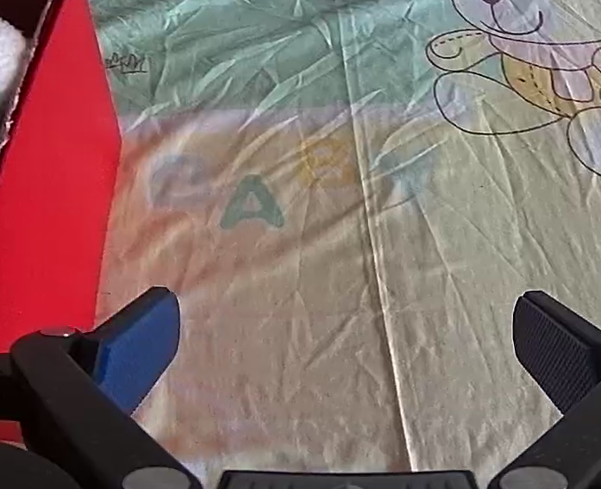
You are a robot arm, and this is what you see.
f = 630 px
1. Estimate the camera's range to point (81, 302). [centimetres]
29.8 cm
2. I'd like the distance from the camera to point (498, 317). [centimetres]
31.8 cm
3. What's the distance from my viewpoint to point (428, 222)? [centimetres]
35.0 cm
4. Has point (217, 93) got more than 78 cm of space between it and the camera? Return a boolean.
false
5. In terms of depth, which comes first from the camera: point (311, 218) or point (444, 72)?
point (311, 218)
